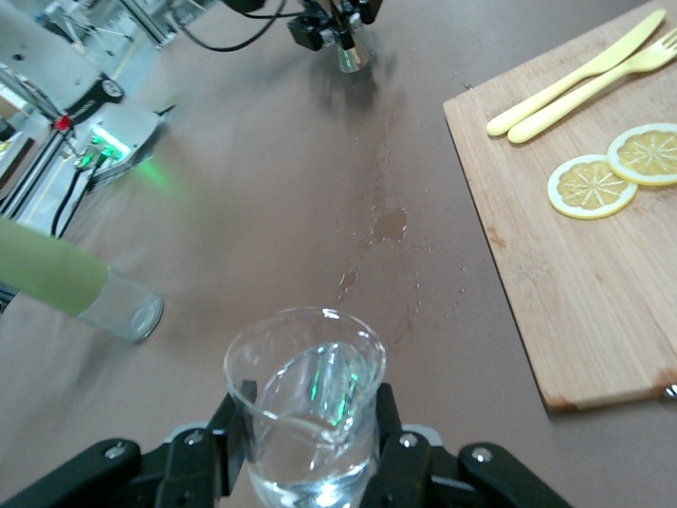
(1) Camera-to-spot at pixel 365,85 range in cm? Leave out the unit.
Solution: 58.2
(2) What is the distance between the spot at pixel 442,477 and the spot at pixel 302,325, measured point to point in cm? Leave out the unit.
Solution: 16.6
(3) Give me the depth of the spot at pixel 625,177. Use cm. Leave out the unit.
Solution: 28.8
